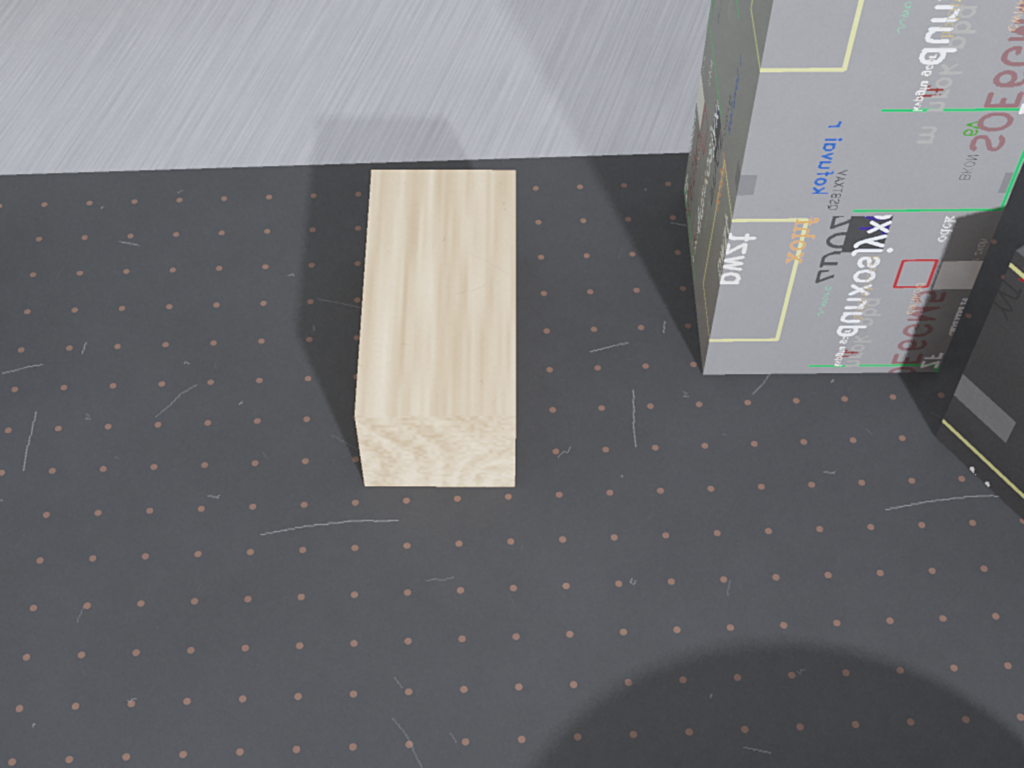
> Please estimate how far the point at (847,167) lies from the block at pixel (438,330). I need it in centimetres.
11.8 cm
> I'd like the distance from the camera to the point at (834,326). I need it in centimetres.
44.4 cm
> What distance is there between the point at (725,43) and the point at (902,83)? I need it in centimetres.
6.3 cm
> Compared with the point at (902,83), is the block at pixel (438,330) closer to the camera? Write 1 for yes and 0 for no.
0
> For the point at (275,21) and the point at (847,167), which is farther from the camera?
The point at (275,21)
